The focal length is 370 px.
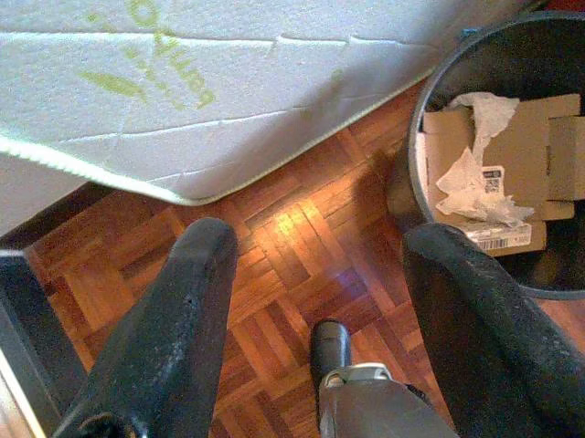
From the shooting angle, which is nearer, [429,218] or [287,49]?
[287,49]

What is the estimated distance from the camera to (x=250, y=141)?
471 mm

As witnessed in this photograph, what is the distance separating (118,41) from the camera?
0.200m

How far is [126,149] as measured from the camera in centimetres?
30.7

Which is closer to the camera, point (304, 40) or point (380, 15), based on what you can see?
point (304, 40)

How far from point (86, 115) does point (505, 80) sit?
0.479m

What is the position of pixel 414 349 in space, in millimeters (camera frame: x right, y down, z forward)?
(201, 226, 637)

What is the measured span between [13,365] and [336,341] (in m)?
0.526

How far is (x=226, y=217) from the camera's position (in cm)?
67.2

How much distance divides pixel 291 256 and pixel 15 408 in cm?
49.5

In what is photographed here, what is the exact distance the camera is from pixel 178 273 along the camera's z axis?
2.81 inches

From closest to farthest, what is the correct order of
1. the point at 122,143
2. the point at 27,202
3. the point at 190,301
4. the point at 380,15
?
the point at 190,301
the point at 122,143
the point at 380,15
the point at 27,202

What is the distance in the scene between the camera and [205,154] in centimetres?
42.2

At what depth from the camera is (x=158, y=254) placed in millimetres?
676

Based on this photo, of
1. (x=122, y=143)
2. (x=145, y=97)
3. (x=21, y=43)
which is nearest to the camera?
(x=21, y=43)

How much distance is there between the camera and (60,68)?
7.62 inches

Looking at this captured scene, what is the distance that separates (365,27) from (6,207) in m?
0.549

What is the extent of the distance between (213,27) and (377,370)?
0.362 metres

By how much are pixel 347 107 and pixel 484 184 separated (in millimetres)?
239

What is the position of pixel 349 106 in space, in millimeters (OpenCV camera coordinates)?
(83, -180, 594)

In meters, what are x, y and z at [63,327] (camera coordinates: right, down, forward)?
(-0.439, 0.204, 0.692)

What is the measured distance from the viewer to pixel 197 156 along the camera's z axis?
41.5 cm

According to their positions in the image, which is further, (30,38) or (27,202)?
(27,202)
